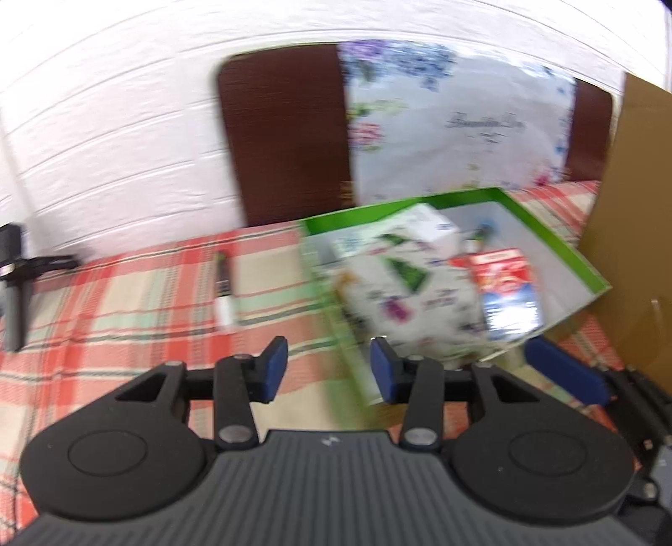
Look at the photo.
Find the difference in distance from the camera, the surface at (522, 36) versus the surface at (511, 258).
roughly 7.0 centimeters
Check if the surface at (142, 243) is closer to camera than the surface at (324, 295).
no
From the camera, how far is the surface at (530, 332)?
roughly 23.8 centimeters
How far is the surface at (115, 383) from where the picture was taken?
roughly 25.0 centimeters
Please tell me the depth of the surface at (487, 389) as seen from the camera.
roughly 7.6 centimeters
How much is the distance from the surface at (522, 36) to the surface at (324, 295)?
roughly 53.7 centimeters
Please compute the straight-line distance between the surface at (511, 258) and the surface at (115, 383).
roughly 41.4 centimeters
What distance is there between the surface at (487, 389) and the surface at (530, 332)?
roughly 21.5 centimeters
